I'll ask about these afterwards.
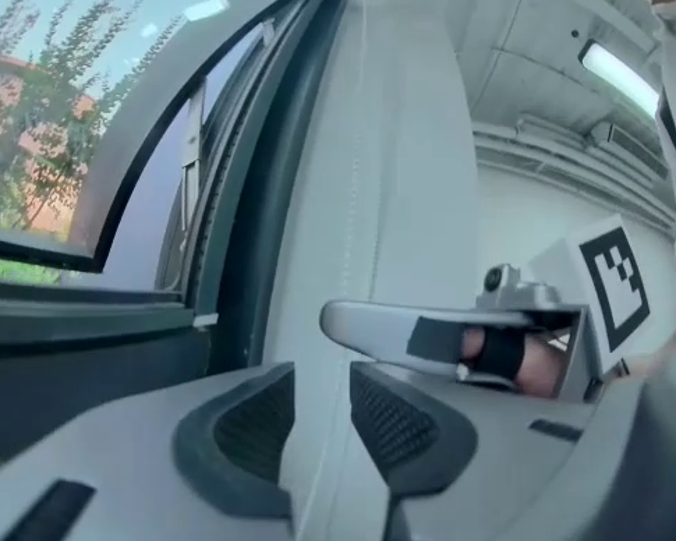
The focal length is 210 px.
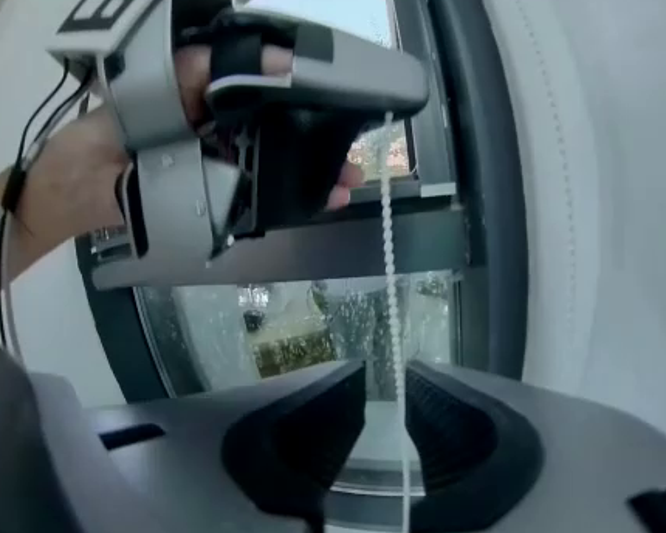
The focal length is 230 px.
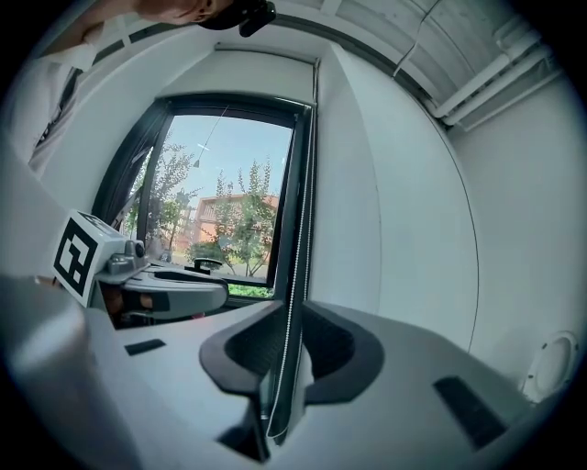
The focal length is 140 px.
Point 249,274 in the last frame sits 0.579 m from the camera.
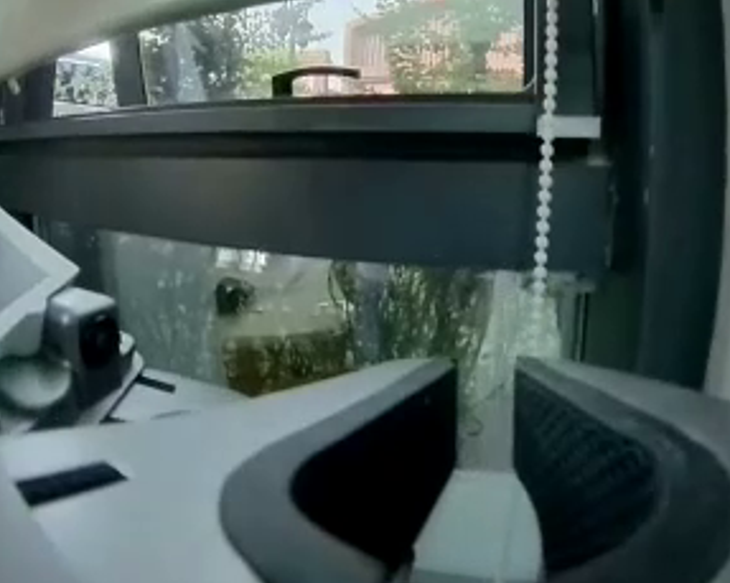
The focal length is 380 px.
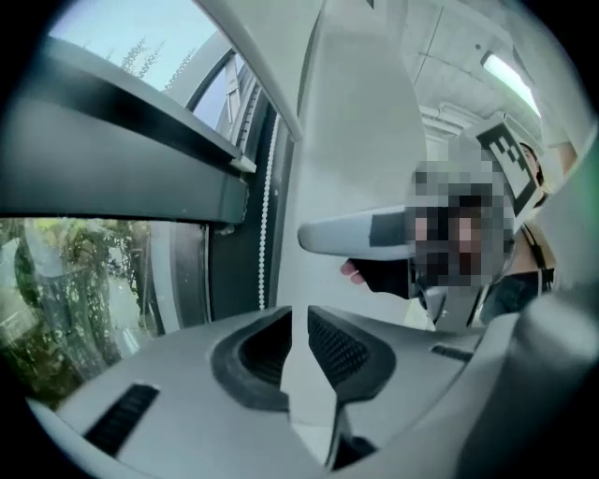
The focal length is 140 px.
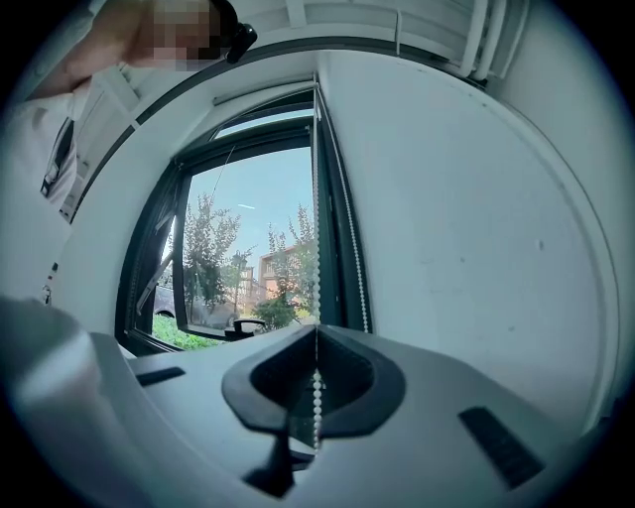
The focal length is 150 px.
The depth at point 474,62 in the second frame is 0.124 m.
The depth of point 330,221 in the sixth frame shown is 0.311 m.
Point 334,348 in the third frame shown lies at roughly 0.061 m from the camera.
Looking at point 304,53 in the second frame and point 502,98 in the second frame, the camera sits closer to point 304,53 in the second frame.
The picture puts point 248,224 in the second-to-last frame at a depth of 0.210 m.
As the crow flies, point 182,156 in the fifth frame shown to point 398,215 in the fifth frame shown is 0.178 m.
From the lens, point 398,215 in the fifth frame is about 0.068 m away.
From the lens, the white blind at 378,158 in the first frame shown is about 0.242 m away.
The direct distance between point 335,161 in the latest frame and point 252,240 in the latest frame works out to 0.385 m.
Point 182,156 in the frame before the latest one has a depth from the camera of 0.098 m.
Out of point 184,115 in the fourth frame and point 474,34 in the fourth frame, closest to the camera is point 184,115 in the fourth frame.
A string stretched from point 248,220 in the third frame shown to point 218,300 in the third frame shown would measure 0.473 m.
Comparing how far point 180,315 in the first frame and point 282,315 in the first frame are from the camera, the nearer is point 180,315 in the first frame.
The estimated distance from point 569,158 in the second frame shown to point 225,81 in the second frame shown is 0.187 m.
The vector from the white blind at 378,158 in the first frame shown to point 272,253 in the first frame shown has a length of 0.175 m.
